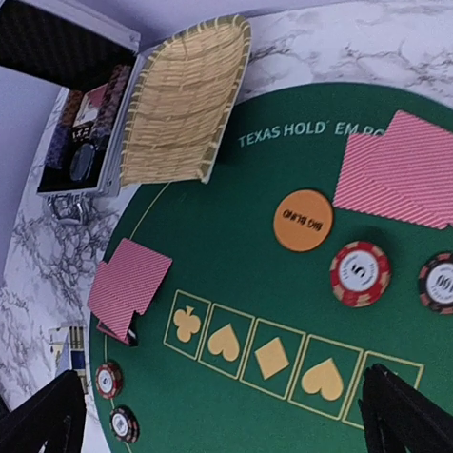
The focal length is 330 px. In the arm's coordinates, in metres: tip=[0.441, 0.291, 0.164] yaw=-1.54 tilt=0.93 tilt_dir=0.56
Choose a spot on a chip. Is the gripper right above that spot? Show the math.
Chip: pixel (445, 281)
Spot straight below the gripper: (341, 350)
Gap right in the picture ~ 0.078 m
Gap up in the picture ~ 0.040 m
Picture right, in the arm's axes = (cos(yaw), sin(yaw)) = (cos(-1.54), sin(-1.54)) = (0.031, -1.000)
Picture up, in the arm's axes = (-sin(yaw), cos(yaw)) = (1.000, 0.031)
Move = gap right * picture right + gap up * picture up = 0.078 * (0.031, -1.000) + 0.040 * (1.000, 0.031) = (0.042, -0.077) m
Goal = tip + move = (0.441, 0.291) + (0.042, -0.077) = (0.483, 0.214) m
Distance to move = sqrt(0.042**2 + (-0.077)**2) = 0.088 m
Lined up (within 0.02 m)? 0.088 >= 0.02, so no
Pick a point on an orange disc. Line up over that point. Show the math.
Orange disc: pixel (304, 214)
Spot straight below the gripper: (341, 350)
Gap right in the picture ~ -0.021 m
Gap up in the picture ~ 0.105 m
Picture right, in the arm's axes = (cos(yaw), sin(yaw)) = (cos(-1.54), sin(-1.54)) = (0.031, -1.000)
Picture up, in the arm's axes = (-sin(yaw), cos(yaw)) = (1.000, 0.031)
Move = gap right * picture right + gap up * picture up = -0.021 * (0.031, -1.000) + 0.105 * (1.000, 0.031) = (0.104, 0.024) m
Goal = tip + move = (0.441, 0.291) + (0.104, 0.024) = (0.545, 0.315) m
Distance to move = sqrt(0.104**2 + 0.024**2) = 0.107 m
Lined up before moving (within 0.02 m)? 0.107 >= 0.02, so no
